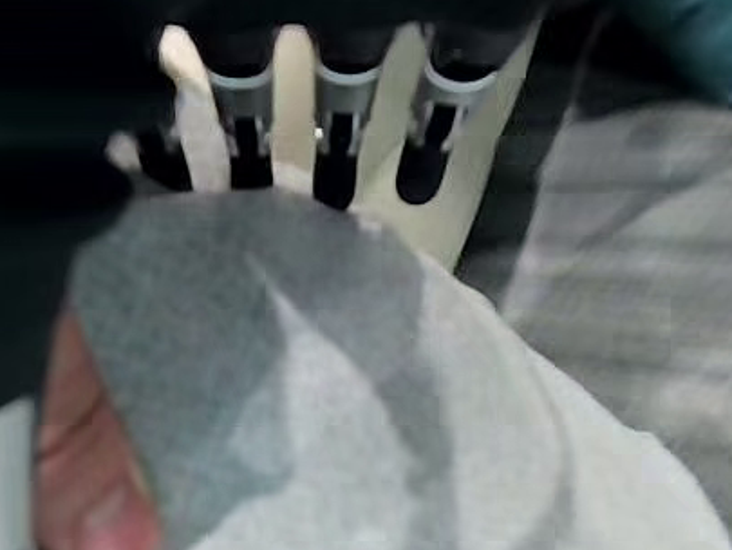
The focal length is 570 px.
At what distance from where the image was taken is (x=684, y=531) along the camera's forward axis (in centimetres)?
17.7

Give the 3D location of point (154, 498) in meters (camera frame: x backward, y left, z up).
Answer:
(-0.108, 0.042, -0.045)

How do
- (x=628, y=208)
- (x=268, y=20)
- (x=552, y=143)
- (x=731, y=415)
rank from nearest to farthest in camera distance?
(x=268, y=20) → (x=731, y=415) → (x=628, y=208) → (x=552, y=143)

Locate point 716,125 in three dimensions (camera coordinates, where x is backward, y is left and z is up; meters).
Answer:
(-0.524, -0.288, 0.123)

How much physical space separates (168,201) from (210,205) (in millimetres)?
11

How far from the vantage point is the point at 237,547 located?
0.113 metres

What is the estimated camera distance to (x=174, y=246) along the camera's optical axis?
0.133m

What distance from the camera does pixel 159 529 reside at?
105 mm

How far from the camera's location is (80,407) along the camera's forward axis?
0.091m

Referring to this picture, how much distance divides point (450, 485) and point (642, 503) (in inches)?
2.67

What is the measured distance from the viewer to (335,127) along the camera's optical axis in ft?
0.501

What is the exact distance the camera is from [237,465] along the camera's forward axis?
0.398 ft

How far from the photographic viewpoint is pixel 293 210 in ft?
0.510

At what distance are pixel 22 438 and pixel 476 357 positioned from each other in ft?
0.415

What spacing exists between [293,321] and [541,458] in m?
0.079

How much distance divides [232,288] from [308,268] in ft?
0.075

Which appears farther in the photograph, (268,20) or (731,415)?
(731,415)

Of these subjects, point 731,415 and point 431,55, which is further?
point 731,415

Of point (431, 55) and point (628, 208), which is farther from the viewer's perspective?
point (628, 208)

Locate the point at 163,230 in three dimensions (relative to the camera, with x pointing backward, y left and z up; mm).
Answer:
(-133, 49, 11)

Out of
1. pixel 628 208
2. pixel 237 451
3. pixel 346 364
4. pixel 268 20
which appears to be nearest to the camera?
pixel 268 20

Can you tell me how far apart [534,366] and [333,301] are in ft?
0.223

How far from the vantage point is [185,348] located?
0.411ft
